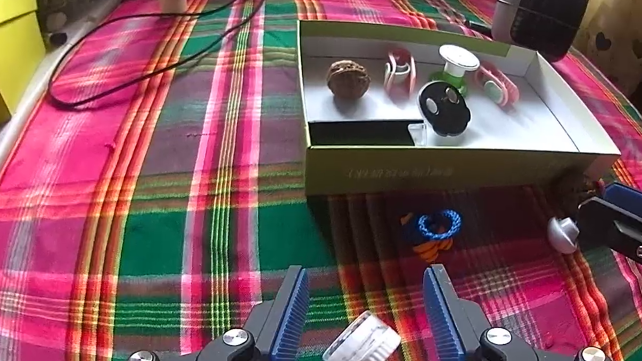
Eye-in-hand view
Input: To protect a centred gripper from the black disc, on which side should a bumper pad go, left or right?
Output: right
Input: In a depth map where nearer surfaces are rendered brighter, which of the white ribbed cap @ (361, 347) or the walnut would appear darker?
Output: the walnut
